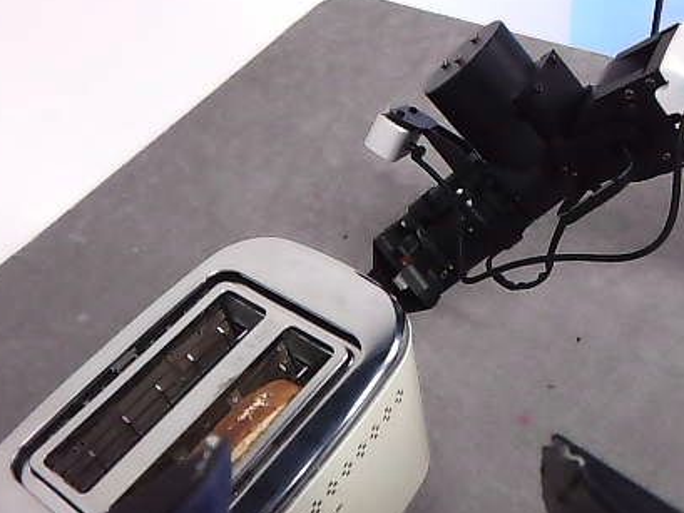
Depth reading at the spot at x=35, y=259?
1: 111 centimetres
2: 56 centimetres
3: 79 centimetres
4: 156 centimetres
3
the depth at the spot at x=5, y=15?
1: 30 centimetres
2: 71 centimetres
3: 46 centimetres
2
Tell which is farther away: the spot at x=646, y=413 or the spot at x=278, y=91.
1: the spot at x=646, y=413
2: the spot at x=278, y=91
2
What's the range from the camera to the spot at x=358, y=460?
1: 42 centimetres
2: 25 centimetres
1
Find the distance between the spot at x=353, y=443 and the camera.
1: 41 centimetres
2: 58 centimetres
1
